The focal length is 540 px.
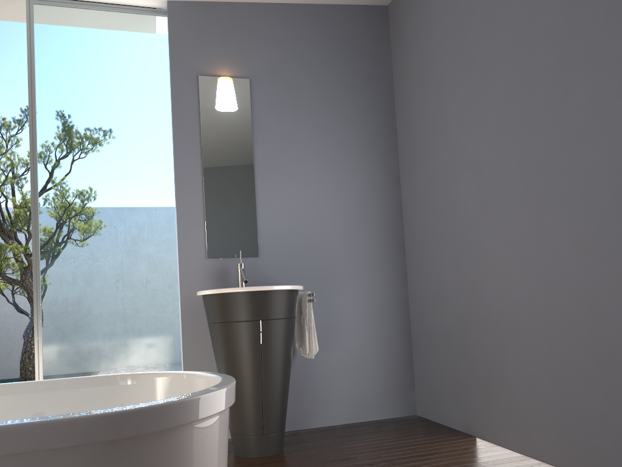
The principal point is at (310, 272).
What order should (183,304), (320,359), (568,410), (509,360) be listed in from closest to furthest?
(568,410), (509,360), (183,304), (320,359)

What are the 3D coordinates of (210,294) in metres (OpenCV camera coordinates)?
(-0.57, 0.12, 3.06)

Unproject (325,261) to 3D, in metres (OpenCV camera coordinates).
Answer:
(0.10, -0.08, 3.87)

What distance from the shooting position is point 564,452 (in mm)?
2556

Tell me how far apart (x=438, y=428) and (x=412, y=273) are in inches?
43.7

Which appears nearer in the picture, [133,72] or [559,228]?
[559,228]

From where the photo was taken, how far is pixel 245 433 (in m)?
3.08

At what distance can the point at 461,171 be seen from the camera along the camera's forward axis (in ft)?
10.8

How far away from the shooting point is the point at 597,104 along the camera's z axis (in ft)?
7.53

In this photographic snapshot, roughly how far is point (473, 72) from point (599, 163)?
1.14m

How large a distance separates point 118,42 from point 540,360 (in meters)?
3.35

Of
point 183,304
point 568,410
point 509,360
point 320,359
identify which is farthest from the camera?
point 320,359

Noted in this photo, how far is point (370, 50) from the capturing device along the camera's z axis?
4.11 m

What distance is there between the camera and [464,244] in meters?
3.30

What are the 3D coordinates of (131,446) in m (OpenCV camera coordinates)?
(-0.40, 0.39, 1.21)

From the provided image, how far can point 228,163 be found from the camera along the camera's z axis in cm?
372

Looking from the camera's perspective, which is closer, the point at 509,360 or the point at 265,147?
the point at 509,360

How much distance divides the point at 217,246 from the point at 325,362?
3.64ft

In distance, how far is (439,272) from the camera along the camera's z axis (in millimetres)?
3598

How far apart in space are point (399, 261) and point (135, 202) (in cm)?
194

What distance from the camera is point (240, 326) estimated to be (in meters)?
3.02

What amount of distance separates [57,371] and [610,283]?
3159 mm
